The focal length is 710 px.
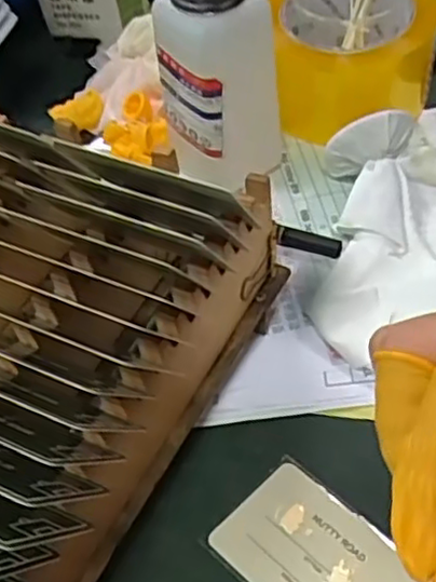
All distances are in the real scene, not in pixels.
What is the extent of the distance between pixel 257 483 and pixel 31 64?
36.6cm

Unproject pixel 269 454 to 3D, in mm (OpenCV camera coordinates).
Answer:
(24, 78, 326)

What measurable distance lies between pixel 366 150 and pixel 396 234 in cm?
5.4

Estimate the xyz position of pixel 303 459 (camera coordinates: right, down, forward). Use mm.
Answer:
(40, 80, 323)

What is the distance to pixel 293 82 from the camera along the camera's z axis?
0.451 meters

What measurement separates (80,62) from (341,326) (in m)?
0.302

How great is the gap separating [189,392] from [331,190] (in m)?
0.171

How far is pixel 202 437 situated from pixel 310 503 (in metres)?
0.062

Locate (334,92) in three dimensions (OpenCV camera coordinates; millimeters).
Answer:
(70, -115, 446)

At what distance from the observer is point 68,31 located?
0.529m

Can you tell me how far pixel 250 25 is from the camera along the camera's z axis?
384 mm

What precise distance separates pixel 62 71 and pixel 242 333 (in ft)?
0.952

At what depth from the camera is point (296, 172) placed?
447 millimetres

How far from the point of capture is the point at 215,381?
13.20 inches

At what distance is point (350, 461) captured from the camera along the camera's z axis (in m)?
0.318

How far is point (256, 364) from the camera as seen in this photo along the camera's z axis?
36.0 centimetres

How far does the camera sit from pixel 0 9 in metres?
0.476

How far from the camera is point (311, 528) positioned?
299mm
